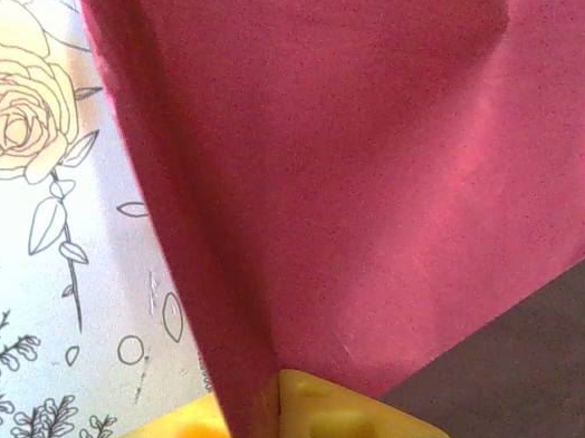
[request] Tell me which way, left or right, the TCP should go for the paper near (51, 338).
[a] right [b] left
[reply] [b] left
